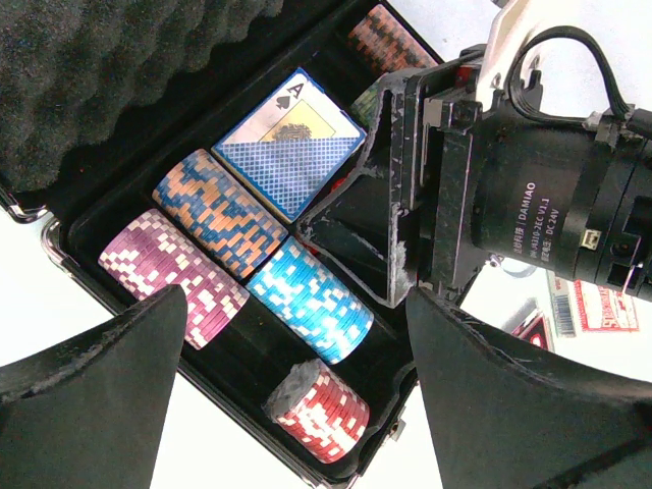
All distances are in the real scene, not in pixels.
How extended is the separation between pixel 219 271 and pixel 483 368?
15.8 centimetres

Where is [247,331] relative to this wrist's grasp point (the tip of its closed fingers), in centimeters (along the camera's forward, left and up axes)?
(10.3, 3.4, -3.2)

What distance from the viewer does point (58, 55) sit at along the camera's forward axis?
16.9 cm

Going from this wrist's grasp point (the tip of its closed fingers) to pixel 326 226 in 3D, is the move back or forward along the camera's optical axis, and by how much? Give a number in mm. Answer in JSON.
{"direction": "forward", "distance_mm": 84}

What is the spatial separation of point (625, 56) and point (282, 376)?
58.2 cm

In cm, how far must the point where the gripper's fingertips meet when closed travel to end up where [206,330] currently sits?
8.0

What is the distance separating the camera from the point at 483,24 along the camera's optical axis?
44.4 centimetres

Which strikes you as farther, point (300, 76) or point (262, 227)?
point (300, 76)

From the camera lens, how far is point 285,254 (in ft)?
0.768

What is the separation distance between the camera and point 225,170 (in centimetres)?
23.9

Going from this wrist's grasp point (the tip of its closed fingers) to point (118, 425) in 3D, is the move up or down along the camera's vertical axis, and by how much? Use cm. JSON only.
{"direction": "down", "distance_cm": 2.2}

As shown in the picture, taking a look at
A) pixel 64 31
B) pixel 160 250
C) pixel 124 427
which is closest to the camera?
pixel 124 427

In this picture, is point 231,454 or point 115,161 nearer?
point 115,161

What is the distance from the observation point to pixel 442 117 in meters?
0.150

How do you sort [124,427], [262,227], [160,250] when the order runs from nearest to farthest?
[124,427] < [160,250] < [262,227]

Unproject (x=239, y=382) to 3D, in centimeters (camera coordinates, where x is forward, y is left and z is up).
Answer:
(23.9, 4.8, -7.6)

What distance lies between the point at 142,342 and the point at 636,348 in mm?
474

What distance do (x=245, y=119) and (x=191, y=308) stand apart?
12.3 centimetres

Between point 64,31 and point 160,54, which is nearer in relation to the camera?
point 64,31

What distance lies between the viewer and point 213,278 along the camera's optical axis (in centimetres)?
21.4

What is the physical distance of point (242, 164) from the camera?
0.257m

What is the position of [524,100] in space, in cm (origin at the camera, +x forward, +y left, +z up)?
(17.5, -7.7, 5.6)

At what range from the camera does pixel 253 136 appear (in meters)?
0.265

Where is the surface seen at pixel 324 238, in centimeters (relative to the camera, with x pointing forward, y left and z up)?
(23.9, 0.1, 0.3)

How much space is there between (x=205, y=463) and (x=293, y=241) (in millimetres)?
131

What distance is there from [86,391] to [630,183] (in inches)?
6.49

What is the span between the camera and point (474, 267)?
19.3cm
